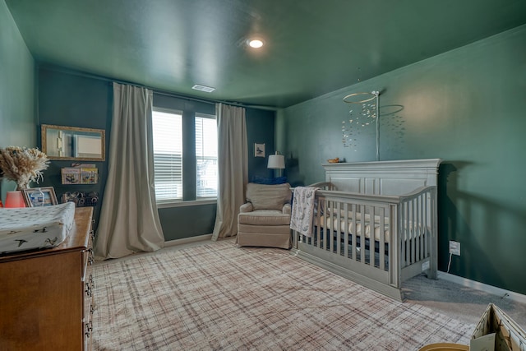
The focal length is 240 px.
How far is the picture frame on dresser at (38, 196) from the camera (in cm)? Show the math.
Edge pixels: (24, 197), (56, 195)
True span ~ 22.1 cm
Apparent span = sqrt((56 - 24)**2 + (197 - 195)**2) = 32 px
Distance from the camera = focal length * true span / apparent span = 240 * 22.1 / 32 = 165.8 cm
